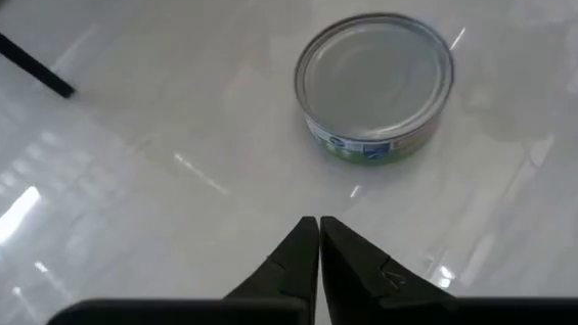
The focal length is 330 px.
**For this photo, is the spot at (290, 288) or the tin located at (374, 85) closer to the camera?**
spot at (290, 288)

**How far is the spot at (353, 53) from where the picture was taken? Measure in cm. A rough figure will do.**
19

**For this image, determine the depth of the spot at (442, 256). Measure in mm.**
178

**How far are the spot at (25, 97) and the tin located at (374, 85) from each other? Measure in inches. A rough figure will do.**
12

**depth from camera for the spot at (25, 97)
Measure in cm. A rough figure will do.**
30

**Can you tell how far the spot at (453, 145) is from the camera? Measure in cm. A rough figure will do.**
20

